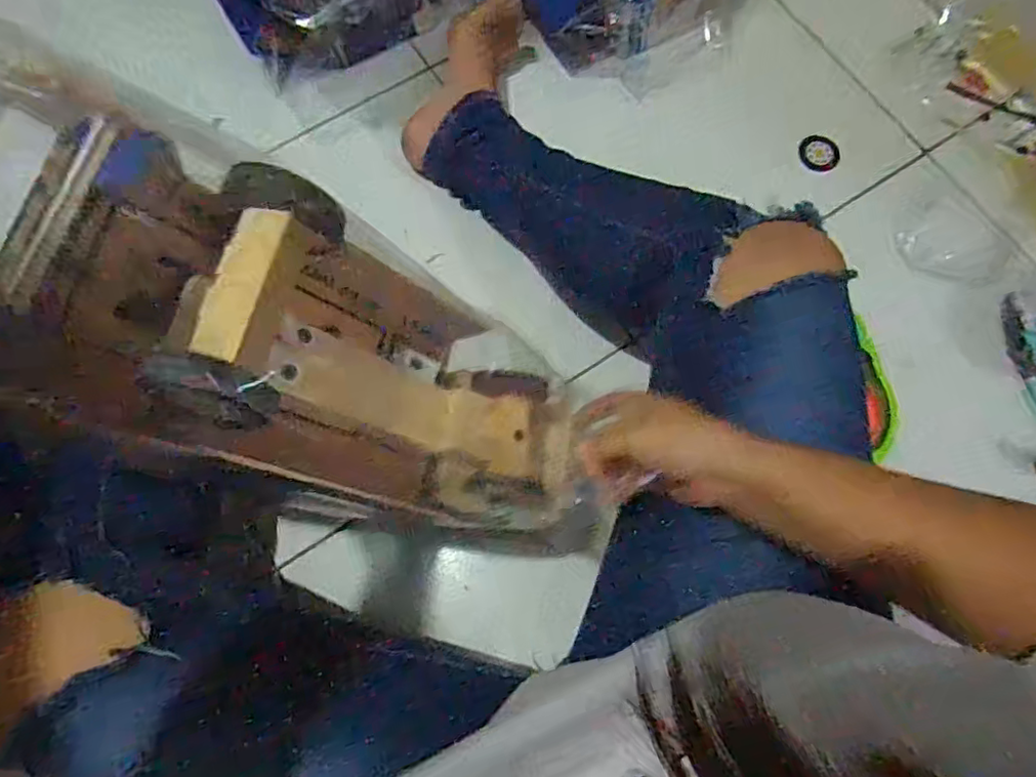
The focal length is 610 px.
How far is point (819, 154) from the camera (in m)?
0.674
